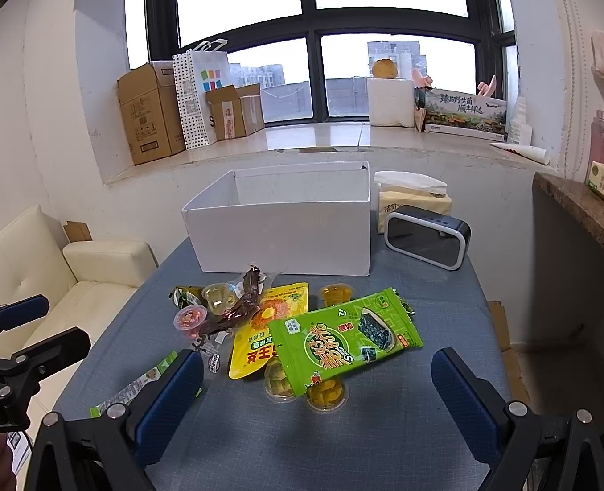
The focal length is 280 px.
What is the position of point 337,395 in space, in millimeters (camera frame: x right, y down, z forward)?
(33, 142, 232)

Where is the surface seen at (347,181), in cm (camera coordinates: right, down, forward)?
(8.8, -12.7, 52.8)

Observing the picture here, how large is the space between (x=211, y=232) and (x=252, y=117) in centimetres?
76.5

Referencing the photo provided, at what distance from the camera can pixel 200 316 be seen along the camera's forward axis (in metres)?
0.32

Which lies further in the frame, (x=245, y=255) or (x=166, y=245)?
(x=166, y=245)

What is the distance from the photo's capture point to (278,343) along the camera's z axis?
244mm

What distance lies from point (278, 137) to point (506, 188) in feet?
2.24

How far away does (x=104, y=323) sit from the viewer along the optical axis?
0.73 m

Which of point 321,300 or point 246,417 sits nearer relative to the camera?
point 246,417

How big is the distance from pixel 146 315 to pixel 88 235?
98.9 centimetres

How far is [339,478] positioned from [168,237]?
0.89 metres

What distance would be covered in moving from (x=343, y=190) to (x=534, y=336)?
94.4cm

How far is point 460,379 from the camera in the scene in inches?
2.97

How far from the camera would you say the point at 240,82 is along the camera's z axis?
3.562 ft

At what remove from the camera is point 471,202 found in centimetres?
58.2

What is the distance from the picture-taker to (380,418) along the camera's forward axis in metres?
0.21

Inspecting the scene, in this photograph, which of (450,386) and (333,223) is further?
(333,223)

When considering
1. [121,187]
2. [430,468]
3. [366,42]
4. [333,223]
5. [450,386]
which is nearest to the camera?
[450,386]

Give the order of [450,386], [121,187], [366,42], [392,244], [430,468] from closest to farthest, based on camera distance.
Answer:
1. [450,386]
2. [430,468]
3. [392,244]
4. [121,187]
5. [366,42]

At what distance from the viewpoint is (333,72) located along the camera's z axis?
3.253 ft

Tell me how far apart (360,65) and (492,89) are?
0.54m

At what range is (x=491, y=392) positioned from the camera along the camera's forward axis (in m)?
0.06

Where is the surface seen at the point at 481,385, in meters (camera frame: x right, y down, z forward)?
(0.060, 0.046, 0.068)
